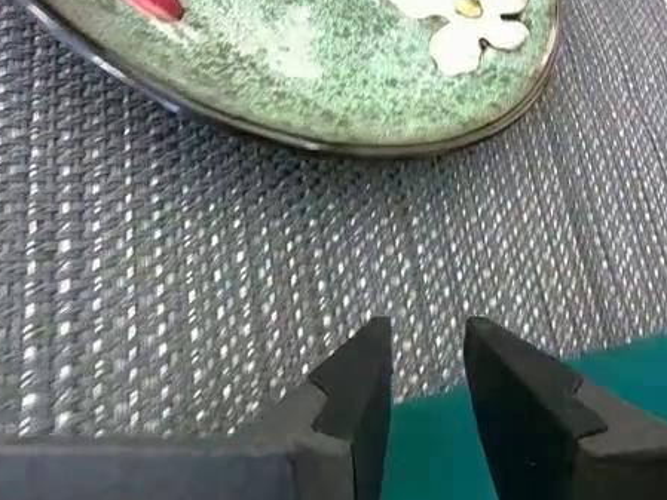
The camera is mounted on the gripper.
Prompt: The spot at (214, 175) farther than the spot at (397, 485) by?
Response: 2.5 cm.

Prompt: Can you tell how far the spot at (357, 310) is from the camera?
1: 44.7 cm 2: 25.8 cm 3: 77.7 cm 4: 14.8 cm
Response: 4

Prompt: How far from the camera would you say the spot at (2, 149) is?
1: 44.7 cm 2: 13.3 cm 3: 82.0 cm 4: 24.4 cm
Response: 2

